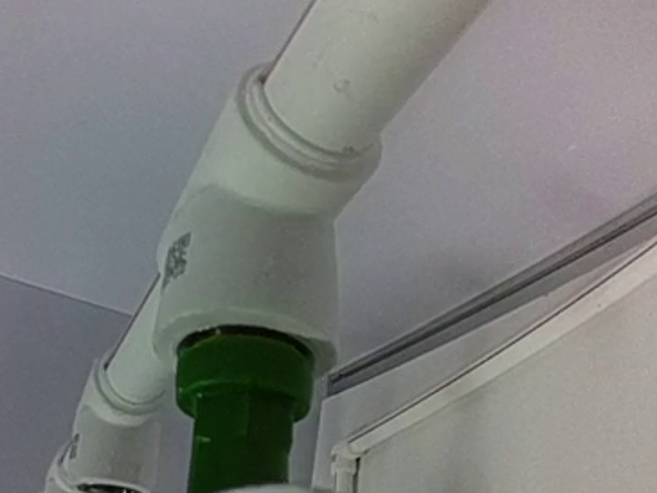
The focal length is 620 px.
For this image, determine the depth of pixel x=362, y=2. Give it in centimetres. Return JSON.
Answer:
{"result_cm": 9.5}
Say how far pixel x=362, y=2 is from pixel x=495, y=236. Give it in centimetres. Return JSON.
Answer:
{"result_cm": 53.5}
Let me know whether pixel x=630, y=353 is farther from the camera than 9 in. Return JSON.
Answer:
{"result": true}
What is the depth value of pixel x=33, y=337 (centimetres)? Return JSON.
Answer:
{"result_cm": 81.1}
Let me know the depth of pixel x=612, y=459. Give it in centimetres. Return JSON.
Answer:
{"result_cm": 44.2}
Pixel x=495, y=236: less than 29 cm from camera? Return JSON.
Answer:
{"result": false}
